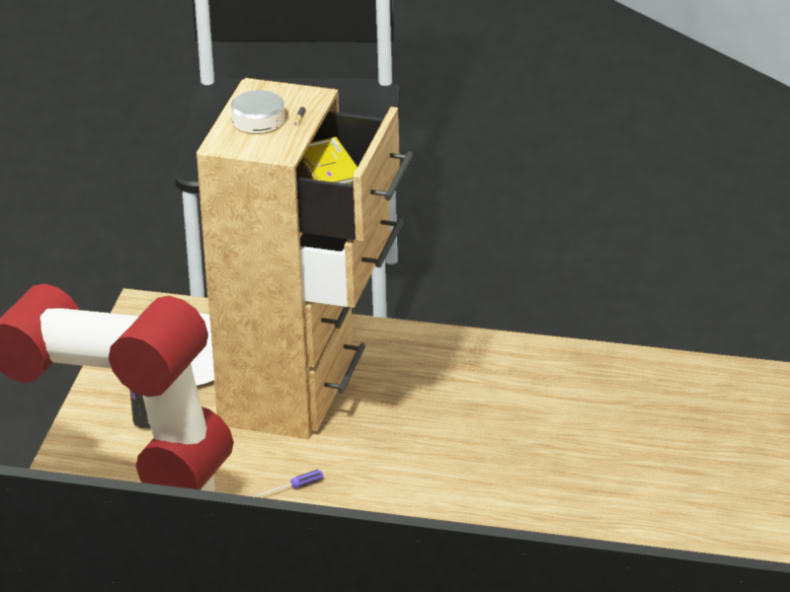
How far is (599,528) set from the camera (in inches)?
186.46

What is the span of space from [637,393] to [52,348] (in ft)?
3.364

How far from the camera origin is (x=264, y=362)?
4876 millimetres

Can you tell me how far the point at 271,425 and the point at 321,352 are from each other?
150 millimetres

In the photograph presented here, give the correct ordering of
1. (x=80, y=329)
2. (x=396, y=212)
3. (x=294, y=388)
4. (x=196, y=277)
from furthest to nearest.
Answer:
(x=396, y=212) > (x=196, y=277) > (x=294, y=388) > (x=80, y=329)

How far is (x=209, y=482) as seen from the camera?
4.658 metres

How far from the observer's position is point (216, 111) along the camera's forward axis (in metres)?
6.279

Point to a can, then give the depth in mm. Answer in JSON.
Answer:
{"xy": [258, 111], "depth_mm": 4706}

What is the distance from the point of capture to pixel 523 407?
5.001 metres

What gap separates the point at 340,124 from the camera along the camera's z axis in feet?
15.848

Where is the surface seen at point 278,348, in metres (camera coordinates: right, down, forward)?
(-0.188, 0.086, 4.851)

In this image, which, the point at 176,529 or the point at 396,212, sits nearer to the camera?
the point at 176,529

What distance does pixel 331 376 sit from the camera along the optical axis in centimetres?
498.3

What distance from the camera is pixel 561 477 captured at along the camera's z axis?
4.845 metres

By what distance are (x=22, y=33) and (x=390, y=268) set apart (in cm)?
141.8

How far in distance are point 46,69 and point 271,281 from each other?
2.701 meters

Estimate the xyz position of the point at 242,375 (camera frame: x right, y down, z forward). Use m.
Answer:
(-0.250, 0.130, 4.904)
